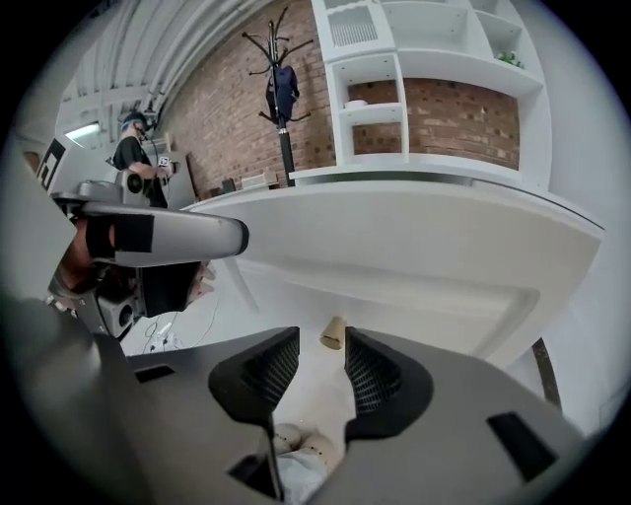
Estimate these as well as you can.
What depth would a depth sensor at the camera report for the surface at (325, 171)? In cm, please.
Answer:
30.7 cm
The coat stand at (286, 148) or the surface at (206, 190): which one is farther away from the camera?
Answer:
the surface at (206, 190)
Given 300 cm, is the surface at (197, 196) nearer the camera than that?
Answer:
yes
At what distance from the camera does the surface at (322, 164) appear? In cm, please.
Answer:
93.2 cm
